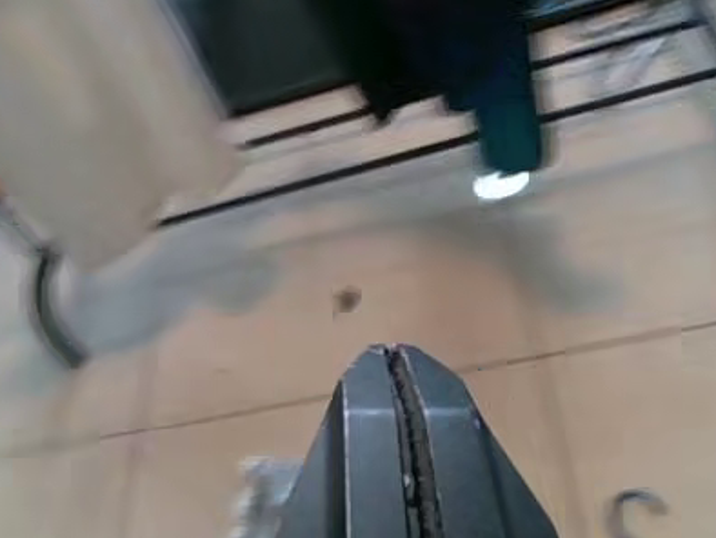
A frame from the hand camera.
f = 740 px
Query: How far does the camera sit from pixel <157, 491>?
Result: 95.6 centimeters
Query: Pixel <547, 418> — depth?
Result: 85.0 centimeters
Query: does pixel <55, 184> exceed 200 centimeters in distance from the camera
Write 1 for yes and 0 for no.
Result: 0
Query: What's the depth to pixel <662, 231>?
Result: 95.8 centimeters
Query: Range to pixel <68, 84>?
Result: 86.3 centimeters
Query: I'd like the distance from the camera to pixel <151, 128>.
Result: 94.8 centimeters
